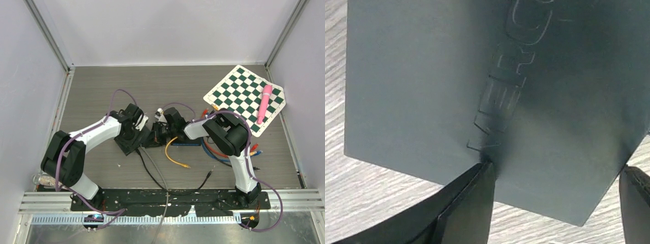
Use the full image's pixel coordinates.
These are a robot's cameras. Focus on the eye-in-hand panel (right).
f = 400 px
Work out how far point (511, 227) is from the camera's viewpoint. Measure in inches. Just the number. 8.5
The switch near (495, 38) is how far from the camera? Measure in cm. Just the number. 11.6
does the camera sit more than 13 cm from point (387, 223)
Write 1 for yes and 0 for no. 0
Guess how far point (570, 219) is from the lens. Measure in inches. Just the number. 6.3
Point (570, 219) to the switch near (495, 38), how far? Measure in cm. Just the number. 8.5
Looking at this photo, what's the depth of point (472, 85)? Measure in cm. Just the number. 12.9
